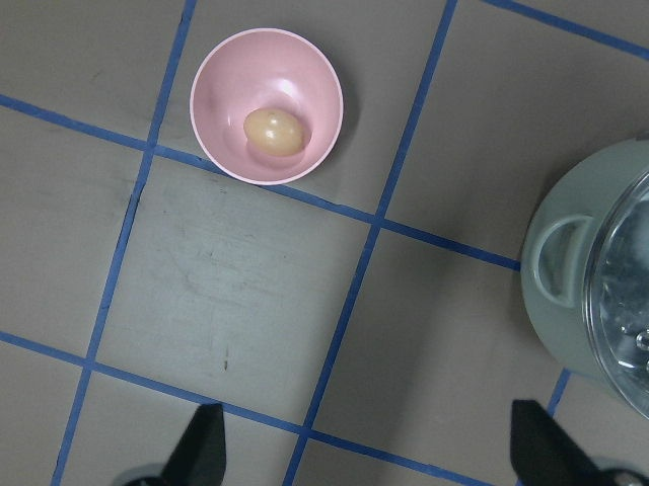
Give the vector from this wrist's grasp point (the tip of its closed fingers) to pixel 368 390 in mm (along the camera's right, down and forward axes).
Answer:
(30, 98, 335)

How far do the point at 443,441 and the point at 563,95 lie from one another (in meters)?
0.38

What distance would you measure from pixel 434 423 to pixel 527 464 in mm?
393

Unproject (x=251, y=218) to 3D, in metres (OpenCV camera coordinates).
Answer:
(-0.078, -0.024, 0.477)

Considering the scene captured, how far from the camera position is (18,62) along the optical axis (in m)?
0.46

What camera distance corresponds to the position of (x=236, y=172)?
1.389ft

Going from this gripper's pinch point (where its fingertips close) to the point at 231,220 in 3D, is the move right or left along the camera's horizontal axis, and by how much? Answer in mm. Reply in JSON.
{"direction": "left", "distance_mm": 111}

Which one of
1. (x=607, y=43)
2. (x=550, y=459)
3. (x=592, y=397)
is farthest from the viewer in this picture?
(x=592, y=397)

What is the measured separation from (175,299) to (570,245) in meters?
0.37

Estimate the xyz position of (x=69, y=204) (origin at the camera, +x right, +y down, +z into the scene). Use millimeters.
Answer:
(-263, -39, 476)

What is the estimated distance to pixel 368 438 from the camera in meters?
0.50

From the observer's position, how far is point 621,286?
0.43 m

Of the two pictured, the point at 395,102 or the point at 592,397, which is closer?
the point at 395,102

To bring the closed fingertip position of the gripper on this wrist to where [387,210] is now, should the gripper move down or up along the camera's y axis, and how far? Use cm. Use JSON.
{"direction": "up", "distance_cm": 9.1}

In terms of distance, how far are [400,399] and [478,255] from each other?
172 millimetres

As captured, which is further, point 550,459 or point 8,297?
point 8,297

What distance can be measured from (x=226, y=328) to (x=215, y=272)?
0.06m

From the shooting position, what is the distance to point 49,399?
0.50m

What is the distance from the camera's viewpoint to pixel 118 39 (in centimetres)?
45.9

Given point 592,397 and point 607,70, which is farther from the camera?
point 592,397

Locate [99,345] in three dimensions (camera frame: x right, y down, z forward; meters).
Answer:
(-0.240, 0.109, 0.491)

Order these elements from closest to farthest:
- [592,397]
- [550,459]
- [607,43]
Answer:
[550,459]
[607,43]
[592,397]

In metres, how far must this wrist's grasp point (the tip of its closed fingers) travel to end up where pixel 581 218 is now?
0.29

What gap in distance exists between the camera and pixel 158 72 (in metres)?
0.46

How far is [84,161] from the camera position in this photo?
0.47 m

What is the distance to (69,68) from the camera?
46.2 centimetres
